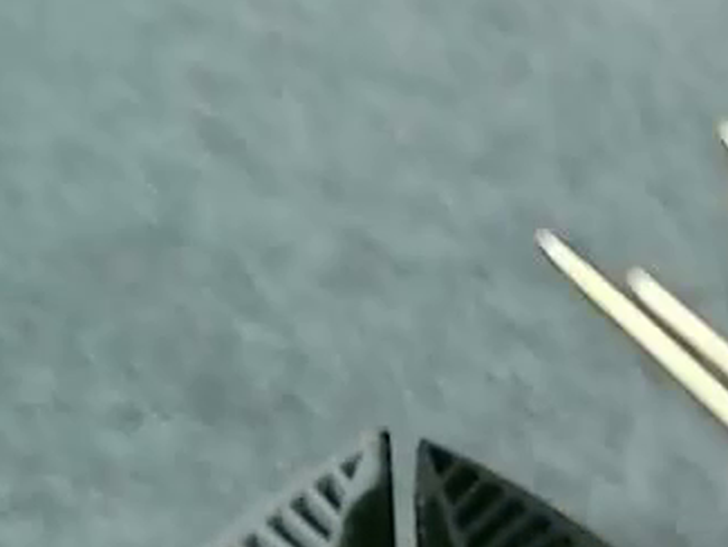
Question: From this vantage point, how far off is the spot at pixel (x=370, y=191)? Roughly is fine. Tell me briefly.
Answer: 22 centimetres or so.

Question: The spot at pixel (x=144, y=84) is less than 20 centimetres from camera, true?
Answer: no

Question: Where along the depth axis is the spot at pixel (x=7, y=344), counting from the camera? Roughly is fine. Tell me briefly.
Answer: Around 21 centimetres.

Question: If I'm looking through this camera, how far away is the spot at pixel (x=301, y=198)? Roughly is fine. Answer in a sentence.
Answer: That's 22 centimetres.

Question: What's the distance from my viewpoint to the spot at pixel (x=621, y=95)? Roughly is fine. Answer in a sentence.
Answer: The camera is 23 centimetres from the spot at pixel (x=621, y=95).

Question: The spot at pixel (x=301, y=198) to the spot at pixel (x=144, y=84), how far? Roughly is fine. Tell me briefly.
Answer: Close to 5 centimetres.

